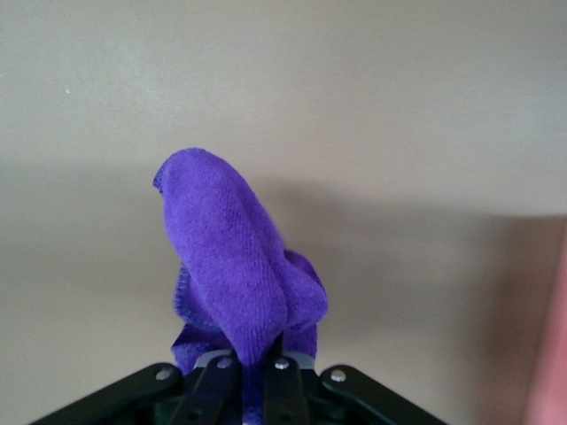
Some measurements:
Input: Which of the surface at <29, 367> or the surface at <173, 159> is the shorter distance from the camera?
Output: The surface at <173, 159>.
Input: How much distance separates the camera from the surface at <321, 401>?
Output: 107 mm.
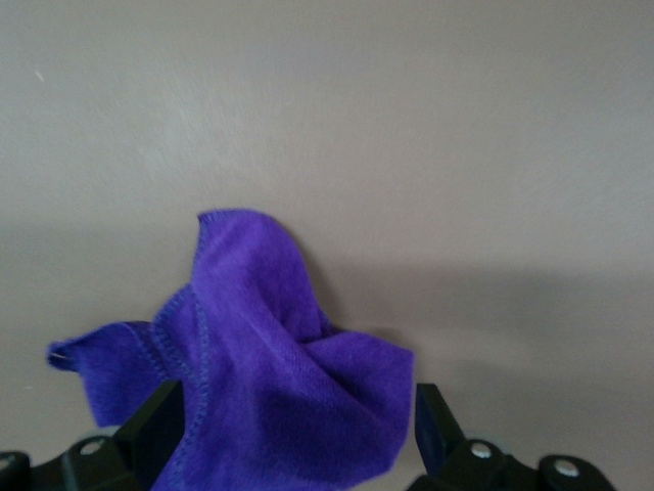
Input: Which of the surface at <500, 82> or the surface at <40, 431> is the shorter distance from the camera?
Output: The surface at <500, 82>.
Input: How much distance separates the camera from the surface at <486, 466>?
Output: 98 mm.
